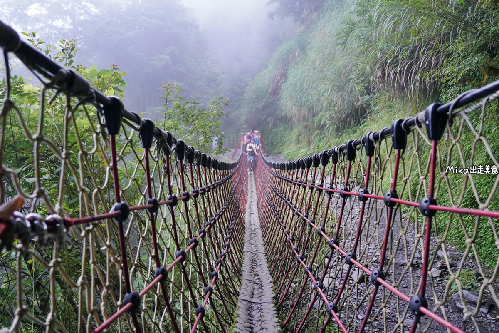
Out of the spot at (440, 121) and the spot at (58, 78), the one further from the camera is the spot at (440, 121).
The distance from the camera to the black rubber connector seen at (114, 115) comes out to 42.1 inches.
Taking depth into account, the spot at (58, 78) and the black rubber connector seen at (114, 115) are 9.2 inches apart.
